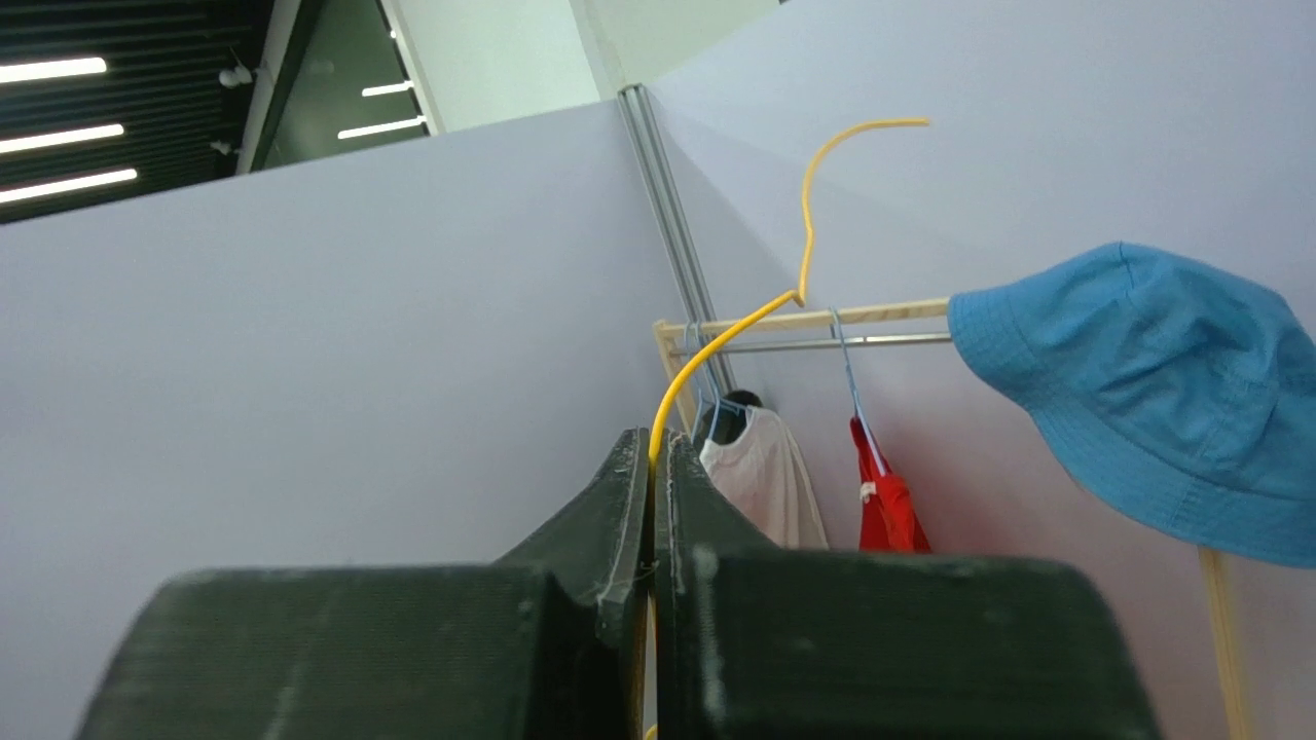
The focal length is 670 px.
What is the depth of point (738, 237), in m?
0.98
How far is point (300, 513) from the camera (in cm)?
75.8
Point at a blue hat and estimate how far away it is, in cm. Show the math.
Location: (1148, 353)
Edges: (1111, 505), (1186, 259)
Apparent size = √((1186 − 1111)² + (505 − 259)²) = 257 px
Actual size ≈ 18.7 cm
Depth = focal length × actual size / apparent size = 670 × 18.7 / 257 = 48.8 cm
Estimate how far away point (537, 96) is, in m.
2.20
